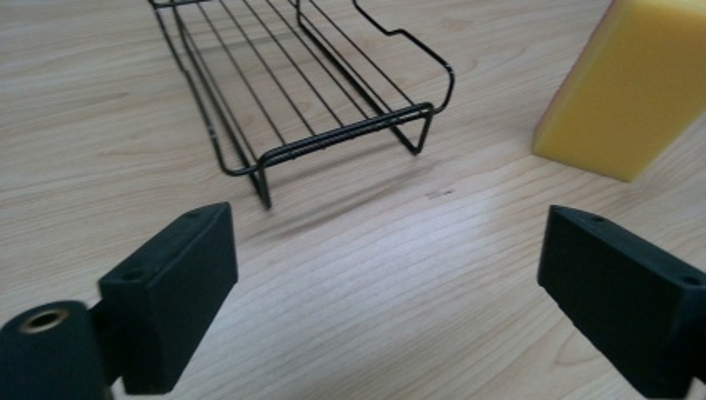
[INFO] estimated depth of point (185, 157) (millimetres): 228
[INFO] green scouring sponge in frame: No
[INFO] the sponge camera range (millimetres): 203
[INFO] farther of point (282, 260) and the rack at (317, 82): rack at (317, 82)
